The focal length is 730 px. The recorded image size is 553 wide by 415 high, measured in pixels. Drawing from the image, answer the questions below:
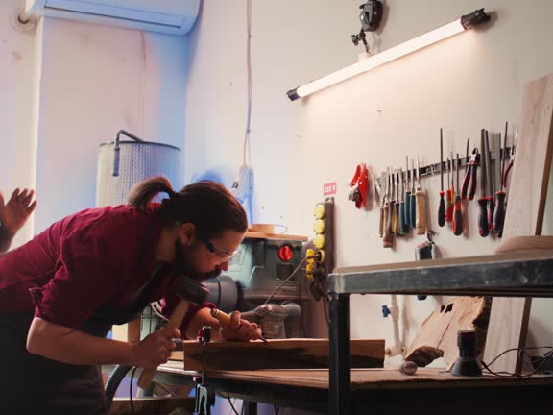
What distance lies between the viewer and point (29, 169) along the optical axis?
174 inches

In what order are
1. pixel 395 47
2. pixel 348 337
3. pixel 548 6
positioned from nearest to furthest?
pixel 348 337
pixel 548 6
pixel 395 47

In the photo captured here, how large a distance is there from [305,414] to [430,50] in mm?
1372

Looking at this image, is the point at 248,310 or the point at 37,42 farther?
the point at 37,42

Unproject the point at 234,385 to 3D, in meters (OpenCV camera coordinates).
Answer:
(-0.10, 0.41, 1.67)

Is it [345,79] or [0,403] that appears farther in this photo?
[345,79]

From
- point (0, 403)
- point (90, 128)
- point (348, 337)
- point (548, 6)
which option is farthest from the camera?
point (90, 128)

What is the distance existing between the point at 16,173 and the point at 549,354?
3387 millimetres

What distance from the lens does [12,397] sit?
5.33 ft

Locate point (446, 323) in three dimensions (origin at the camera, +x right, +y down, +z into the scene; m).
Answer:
(0.54, 0.37, 2.32)

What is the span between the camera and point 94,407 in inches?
68.0

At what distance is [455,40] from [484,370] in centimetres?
116

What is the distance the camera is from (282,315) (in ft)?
9.11

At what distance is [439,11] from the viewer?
8.53ft

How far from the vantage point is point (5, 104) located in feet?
14.5

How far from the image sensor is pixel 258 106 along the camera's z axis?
3.79 m

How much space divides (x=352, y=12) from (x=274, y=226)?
96 centimetres

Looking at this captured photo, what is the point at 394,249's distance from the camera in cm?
275

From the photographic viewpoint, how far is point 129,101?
4.62 meters

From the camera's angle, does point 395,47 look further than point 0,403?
Yes

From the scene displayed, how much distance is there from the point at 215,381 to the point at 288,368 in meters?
0.22

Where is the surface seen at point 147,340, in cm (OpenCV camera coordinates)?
(-29, 30, 164)

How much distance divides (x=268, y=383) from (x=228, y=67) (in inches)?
114
